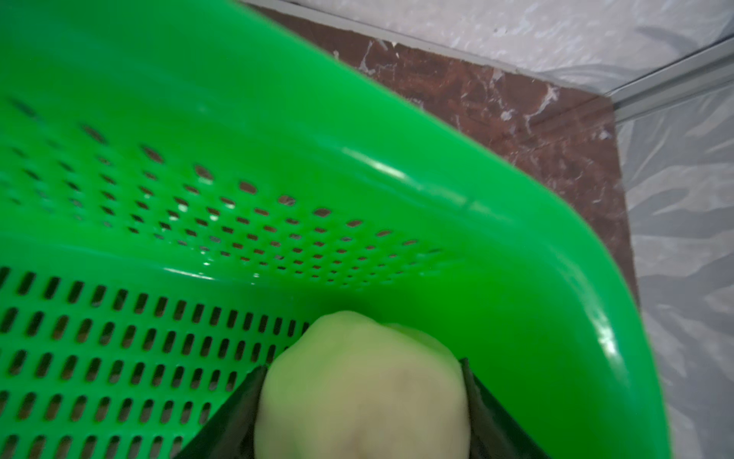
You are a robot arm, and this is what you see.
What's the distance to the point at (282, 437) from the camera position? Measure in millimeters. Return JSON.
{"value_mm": 65}
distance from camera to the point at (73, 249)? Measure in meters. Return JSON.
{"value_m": 0.090}
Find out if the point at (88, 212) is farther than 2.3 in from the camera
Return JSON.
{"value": true}
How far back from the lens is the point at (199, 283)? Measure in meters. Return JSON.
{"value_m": 0.105}
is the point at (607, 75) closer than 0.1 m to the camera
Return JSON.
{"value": false}
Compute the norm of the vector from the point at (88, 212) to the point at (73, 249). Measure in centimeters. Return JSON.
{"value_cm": 2.9}
